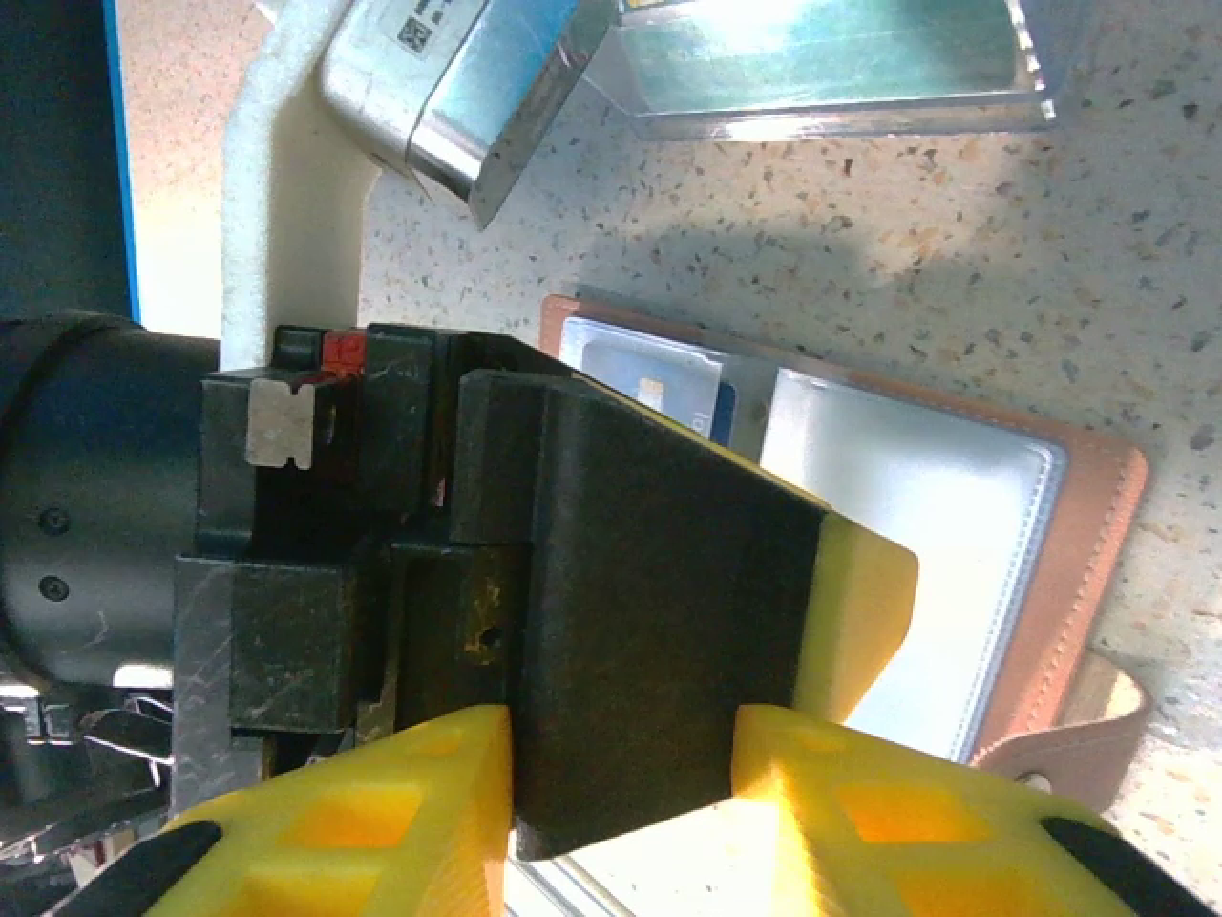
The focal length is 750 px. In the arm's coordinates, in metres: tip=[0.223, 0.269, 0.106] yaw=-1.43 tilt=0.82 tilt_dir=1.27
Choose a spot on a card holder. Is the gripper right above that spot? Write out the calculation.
Card holder: pixel (1089, 554)
Going straight down, the gripper lands at: (624, 744)
Error right in the picture ~ 0.030 m
Error up in the picture ~ 0.011 m
Picture right, in the arm's axes = (cos(yaw), sin(yaw)) = (cos(-1.43), sin(-1.43)) = (0.140, -0.990)
Picture up, in the arm's axes = (-sin(yaw), cos(yaw)) = (0.990, 0.140)
Move = error right * picture right + error up * picture up = 0.030 * (0.140, -0.990) + 0.011 * (0.990, 0.140) = (0.015, -0.028) m
Goal = tip + move = (0.223, 0.269) + (0.015, -0.028) = (0.238, 0.241) m
Distance to move = sqrt(0.015**2 + (-0.028)**2) = 0.032 m
Lined up (within 0.02 m)? 0.032 >= 0.02, so no
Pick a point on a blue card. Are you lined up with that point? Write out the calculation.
Blue card: pixel (669, 381)
Going straight down, the gripper lands at: (624, 744)
Error right in the picture ~ -0.065 m (measured parallel to the ground, though from here the point appears right of the landing spot)
Error up in the picture ~ 0.042 m
Picture right, in the arm's axes = (cos(yaw), sin(yaw)) = (cos(-1.43), sin(-1.43)) = (0.140, -0.990)
Picture up, in the arm's axes = (-sin(yaw), cos(yaw)) = (0.990, 0.140)
Move = error right * picture right + error up * picture up = -0.065 * (0.140, -0.990) + 0.042 * (0.990, 0.140) = (0.032, 0.070) m
Goal = tip + move = (0.223, 0.269) + (0.032, 0.070) = (0.255, 0.339) m
Distance to move = sqrt(0.032**2 + 0.070**2) = 0.077 m
Lined up (within 0.02 m)? 0.077 >= 0.02, so no
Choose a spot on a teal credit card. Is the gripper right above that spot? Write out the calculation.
Teal credit card: pixel (821, 67)
Going straight down, the gripper lands at: (624, 744)
Error right in the picture ~ -0.021 m (measured parallel to the ground, though from here the point appears right of the landing spot)
Error up in the picture ~ 0.106 m
Picture right, in the arm's axes = (cos(yaw), sin(yaw)) = (cos(-1.43), sin(-1.43)) = (0.140, -0.990)
Picture up, in the arm's axes = (-sin(yaw), cos(yaw)) = (0.990, 0.140)
Move = error right * picture right + error up * picture up = -0.021 * (0.140, -0.990) + 0.106 * (0.990, 0.140) = (0.102, 0.036) m
Goal = tip + move = (0.223, 0.269) + (0.102, 0.036) = (0.325, 0.305) m
Distance to move = sqrt(0.102**2 + 0.036**2) = 0.108 m
Lined up (within 0.02 m)? 0.108 >= 0.02, so no
